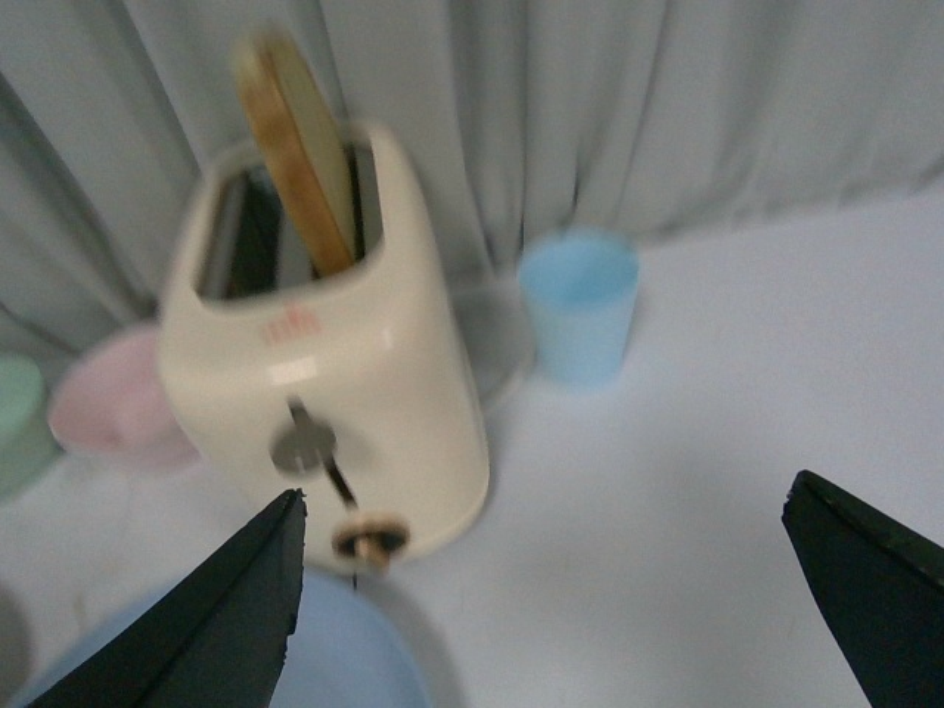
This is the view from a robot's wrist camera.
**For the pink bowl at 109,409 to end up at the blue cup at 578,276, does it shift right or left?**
Right.

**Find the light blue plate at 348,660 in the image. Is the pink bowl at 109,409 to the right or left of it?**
Left.

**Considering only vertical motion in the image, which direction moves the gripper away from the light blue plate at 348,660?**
Up.

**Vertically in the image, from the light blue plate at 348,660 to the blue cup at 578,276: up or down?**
Up.

